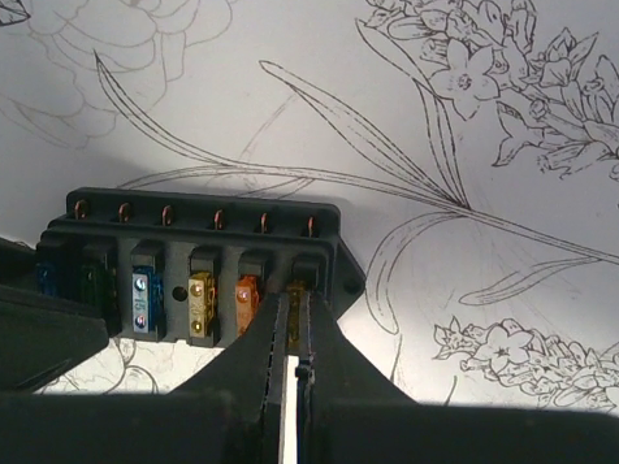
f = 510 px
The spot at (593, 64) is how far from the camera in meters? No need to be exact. 0.16 m
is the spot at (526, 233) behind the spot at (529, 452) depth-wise Yes
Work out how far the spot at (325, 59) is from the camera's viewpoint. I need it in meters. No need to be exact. 0.16 m
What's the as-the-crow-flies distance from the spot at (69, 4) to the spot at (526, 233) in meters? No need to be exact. 0.17 m
